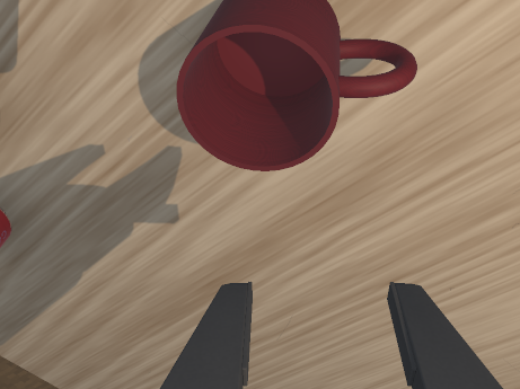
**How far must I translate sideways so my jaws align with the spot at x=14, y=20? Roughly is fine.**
17 cm left

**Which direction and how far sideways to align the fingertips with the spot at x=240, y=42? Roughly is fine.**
3 cm left

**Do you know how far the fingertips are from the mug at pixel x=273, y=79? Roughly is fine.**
Roughly 19 cm

